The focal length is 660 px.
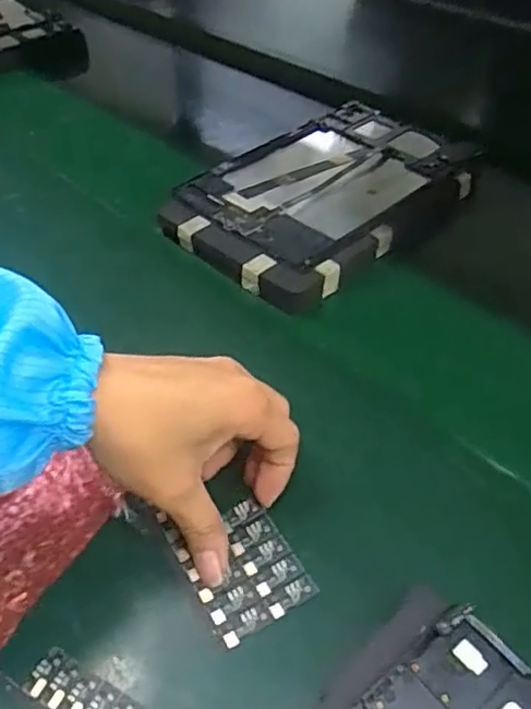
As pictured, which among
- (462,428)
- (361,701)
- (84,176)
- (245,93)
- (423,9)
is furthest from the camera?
(423,9)

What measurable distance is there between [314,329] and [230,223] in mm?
109

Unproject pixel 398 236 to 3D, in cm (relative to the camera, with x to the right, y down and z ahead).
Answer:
(10.5, -9.4, 52.3)

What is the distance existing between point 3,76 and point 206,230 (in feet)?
1.415

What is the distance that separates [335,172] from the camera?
1.829 ft

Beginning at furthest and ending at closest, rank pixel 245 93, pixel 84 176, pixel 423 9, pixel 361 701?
pixel 423 9, pixel 245 93, pixel 84 176, pixel 361 701

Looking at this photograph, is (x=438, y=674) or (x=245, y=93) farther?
(x=245, y=93)

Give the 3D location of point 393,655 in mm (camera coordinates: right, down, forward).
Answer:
(52, 123, 279)

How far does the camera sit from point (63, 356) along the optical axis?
279mm

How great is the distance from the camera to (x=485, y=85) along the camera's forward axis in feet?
3.172

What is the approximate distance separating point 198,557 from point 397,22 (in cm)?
89.5

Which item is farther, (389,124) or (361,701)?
(389,124)

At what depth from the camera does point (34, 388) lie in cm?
26.8

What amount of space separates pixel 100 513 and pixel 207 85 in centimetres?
55.3

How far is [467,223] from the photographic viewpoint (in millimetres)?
573

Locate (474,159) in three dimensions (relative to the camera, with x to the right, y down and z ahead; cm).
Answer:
(18.1, -16.9, 57.3)

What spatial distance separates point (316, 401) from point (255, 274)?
0.109 m

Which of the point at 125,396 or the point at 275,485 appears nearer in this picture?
the point at 125,396

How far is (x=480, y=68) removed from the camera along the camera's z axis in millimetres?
960

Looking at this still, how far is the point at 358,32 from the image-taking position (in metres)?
0.967

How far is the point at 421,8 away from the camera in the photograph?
0.946m

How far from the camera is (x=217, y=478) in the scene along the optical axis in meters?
0.360

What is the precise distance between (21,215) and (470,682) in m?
0.490
